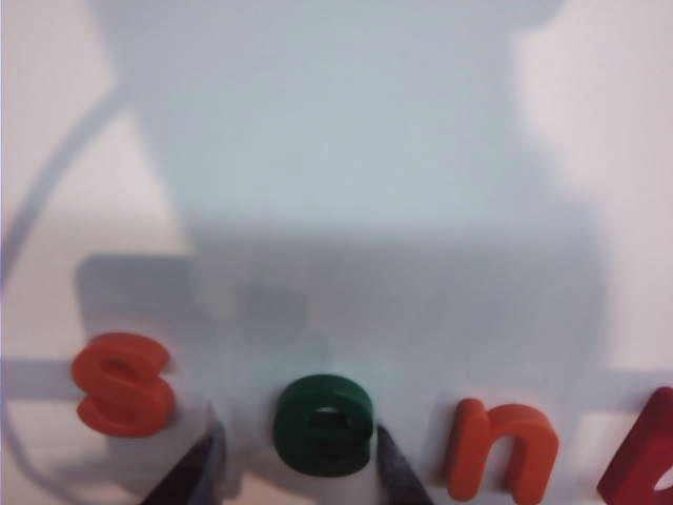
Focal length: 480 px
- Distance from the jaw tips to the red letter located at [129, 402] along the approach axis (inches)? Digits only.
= 0.3
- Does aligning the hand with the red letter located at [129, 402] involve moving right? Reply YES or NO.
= NO
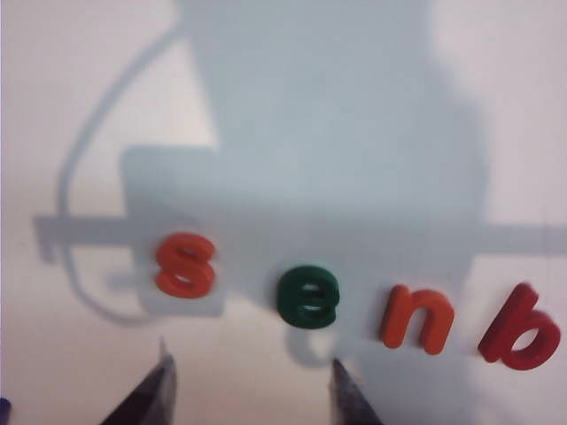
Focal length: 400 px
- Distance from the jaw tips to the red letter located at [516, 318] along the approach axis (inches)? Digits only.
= 1.6
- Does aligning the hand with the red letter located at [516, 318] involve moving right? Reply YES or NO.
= YES
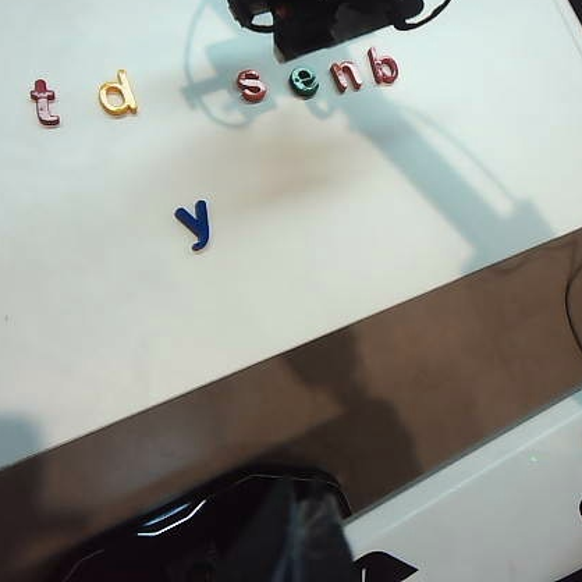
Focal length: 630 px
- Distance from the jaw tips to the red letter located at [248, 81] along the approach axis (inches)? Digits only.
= 16.9
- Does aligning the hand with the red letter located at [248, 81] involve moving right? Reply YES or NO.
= NO
